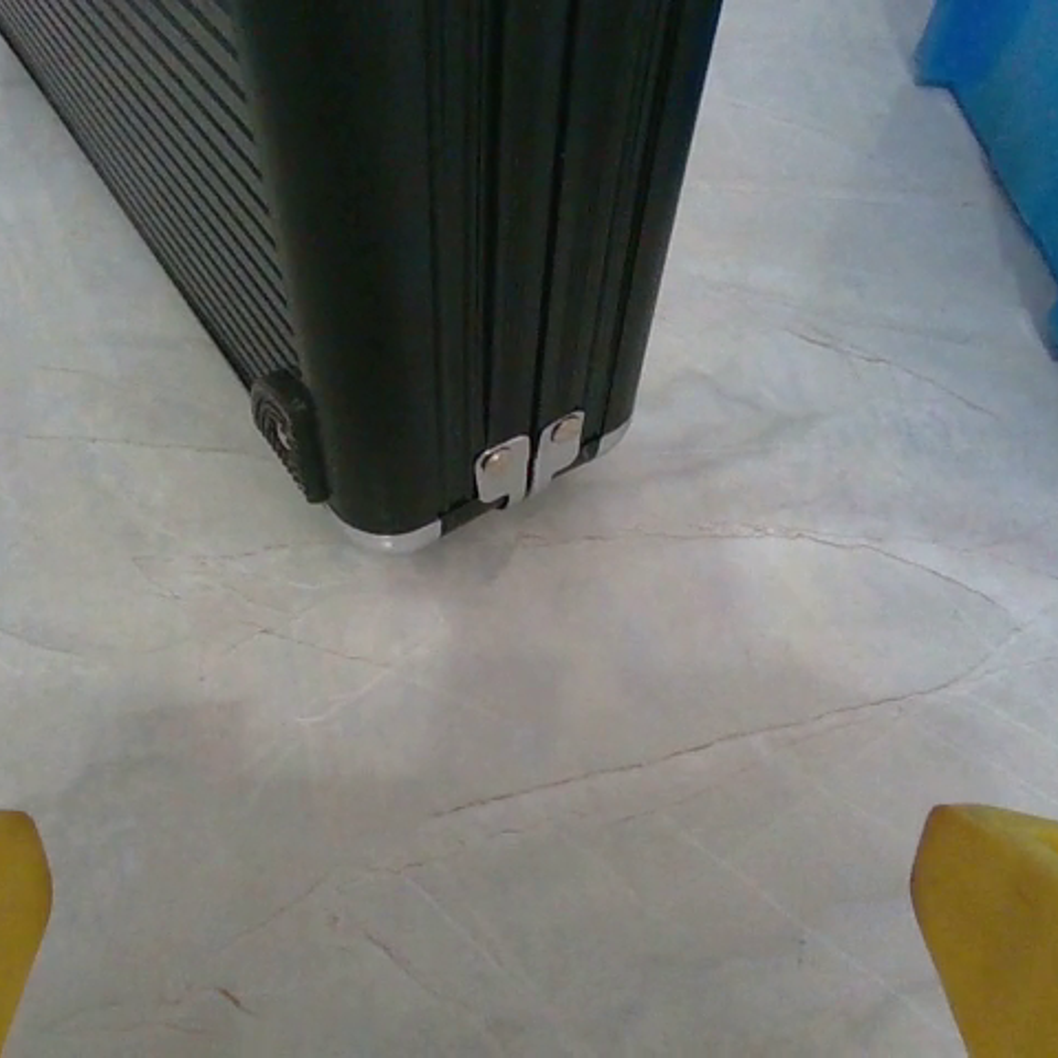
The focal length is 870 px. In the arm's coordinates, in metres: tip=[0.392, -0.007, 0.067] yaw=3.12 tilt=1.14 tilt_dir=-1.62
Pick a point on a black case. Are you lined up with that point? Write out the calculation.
Black case: pixel (441, 221)
Spot straight below the gripper: (465, 966)
Error right in the image ≈ -0.005 m
Error up in the image ≈ 0.066 m
Image right, in the arm's axes = (cos(yaw), sin(yaw)) = (cos(3.12), sin(3.12)) = (-1.000, 0.022)
Image up, in the arm's axes = (-sin(yaw), cos(yaw)) = (-0.022, -1.000)
Move = error right × image right + error up × image up = -0.005 × (-1.000, 0.022) + 0.066 × (-0.022, -1.000) = (0.004, -0.066) m
Goal = tip + move = (0.392, -0.007) + (0.004, -0.066) = (0.396, -0.073) m
Length of the move = √(0.004² + (-0.066)²) = 0.066 m
Lined up (within 0.02 m)? 0.066 ≥ 0.02, so no
